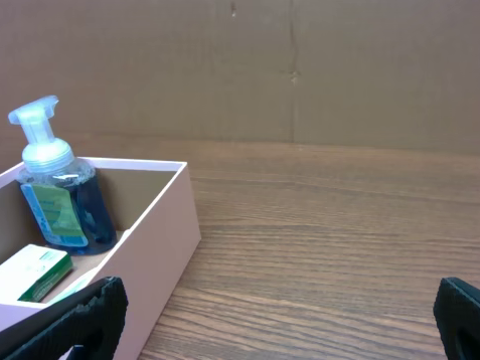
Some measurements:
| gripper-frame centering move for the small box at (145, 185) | Left: 5.8 in, down: 3.5 in. |
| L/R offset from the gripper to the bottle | Left: 8.7 in. |
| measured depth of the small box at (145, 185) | 14.4 in. |
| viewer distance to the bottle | 12.9 in. |
